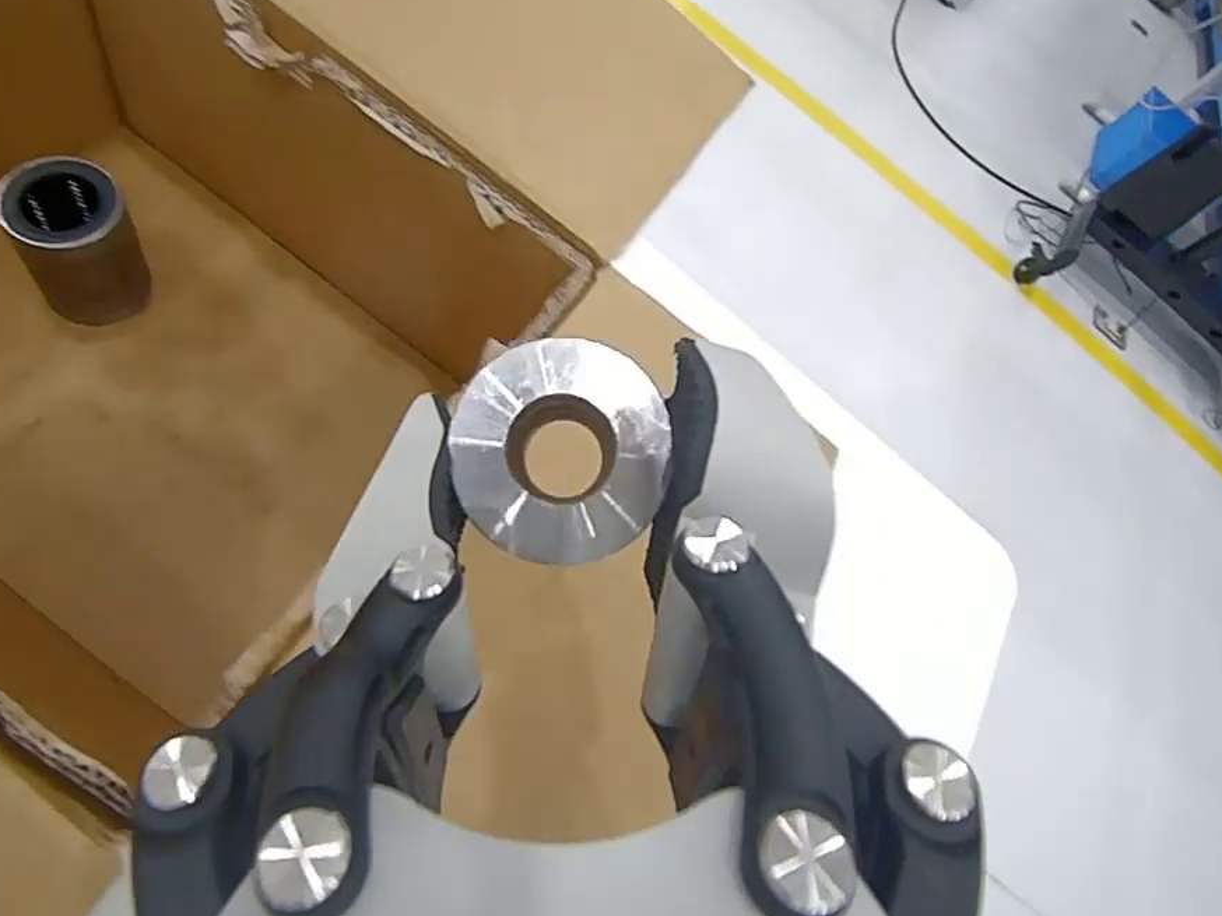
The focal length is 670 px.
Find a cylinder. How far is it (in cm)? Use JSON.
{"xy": [65, 214], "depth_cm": 31.1}
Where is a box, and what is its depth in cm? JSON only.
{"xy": [381, 106], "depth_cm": 26.9}
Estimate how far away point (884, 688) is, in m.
0.41
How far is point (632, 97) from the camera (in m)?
0.28
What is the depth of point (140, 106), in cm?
36.6
